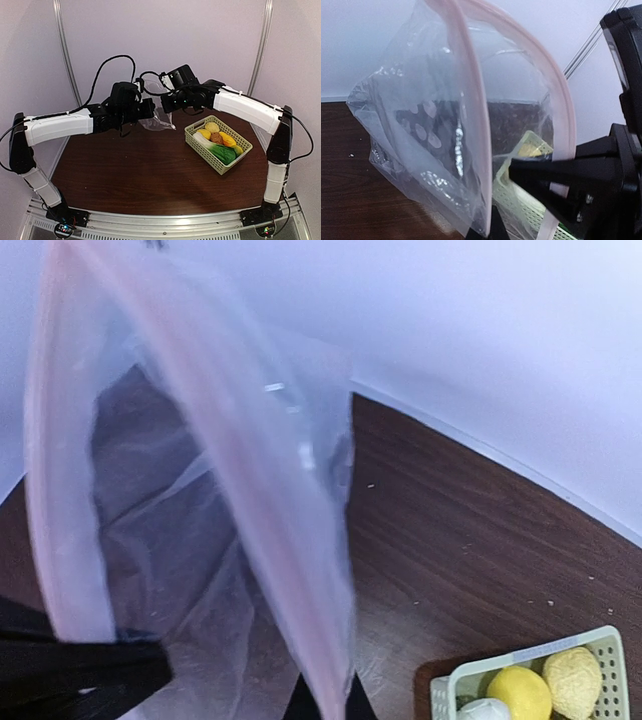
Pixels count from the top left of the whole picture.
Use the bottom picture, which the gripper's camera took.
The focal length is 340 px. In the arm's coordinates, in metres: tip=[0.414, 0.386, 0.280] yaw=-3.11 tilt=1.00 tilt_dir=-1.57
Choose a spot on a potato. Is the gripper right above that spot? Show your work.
Potato: at (574, 681)
Spot straight below the gripper: (322, 673)
Error right in the picture ≈ 0.252 m
Error up in the picture ≈ -0.048 m
Picture right, in the arm's axes = (cos(yaw), sin(yaw)) = (cos(-3.11), sin(-3.11)) = (-1.000, -0.032)
Picture up, in the arm's axes = (-sin(yaw), cos(yaw)) = (0.032, -1.000)
Move = error right · picture right + error up · picture up = 0.252 · (-1.000, -0.032) + (-0.048) · (0.032, -1.000) = (-0.254, 0.040) m
Target = tip + move = (0.414, 0.386) + (-0.254, 0.040) = (0.160, 0.426) m
Length of the move = √((-0.254)² + 0.040²) = 0.257 m
Lined up (within 0.02 m)? 0.257 ≥ 0.02, so no
